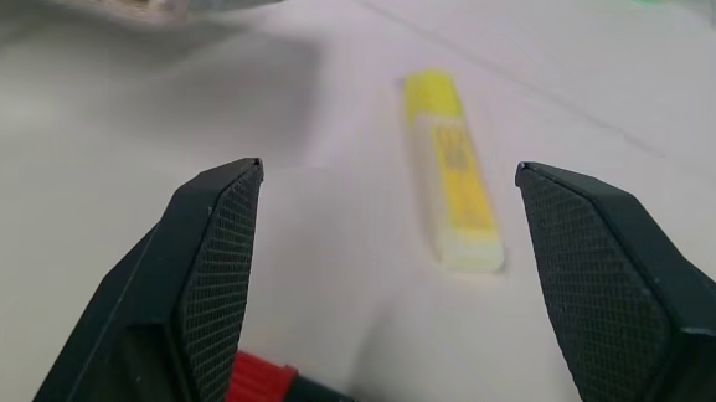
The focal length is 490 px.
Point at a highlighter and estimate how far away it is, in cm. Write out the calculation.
Position in the image: (453, 184)
Edge pixels: (416, 184), (478, 166)
Span in pixels = √((478 − 416)² + (184 − 166)²) = 65 px
Real span ≈ 2.8 cm
Distance = focal length × real span / span in pixels = 490 × 2.8 / 65 = 21.1 cm
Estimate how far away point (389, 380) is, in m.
0.138
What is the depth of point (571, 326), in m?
0.077
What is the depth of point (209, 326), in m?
0.067
